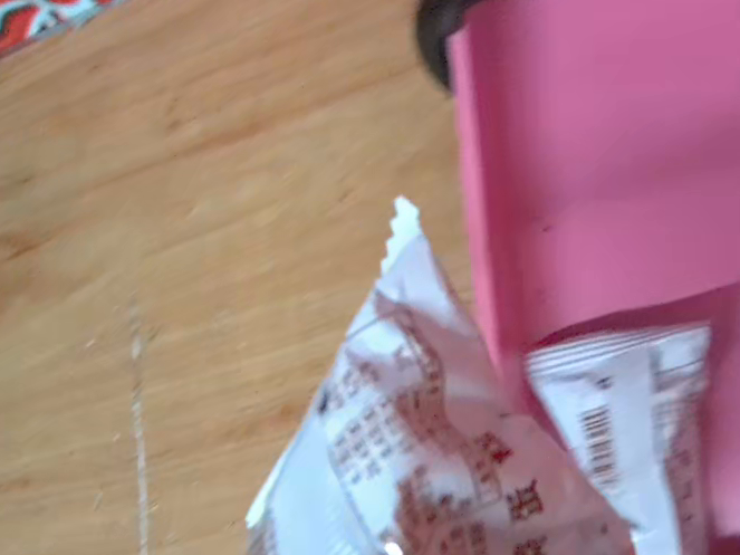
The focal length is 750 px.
how far away is the point at (221, 182) from the camera in this shot
=> It's 40.5 centimeters away.
how far away is the point at (660, 308) from the camera in this shot
=> It's 20.3 centimeters away.
how far away is the point at (615, 169) from the camera in this shot
=> It's 21.4 centimeters away.
how far away is the point at (692, 312) from the camera in this shot
=> It's 19.8 centimeters away.
how far away is the point at (713, 86) from the camera in this shot
=> It's 20.1 centimeters away.
how far away is the point at (161, 426) from the camera in this shot
=> It's 36.7 centimeters away.
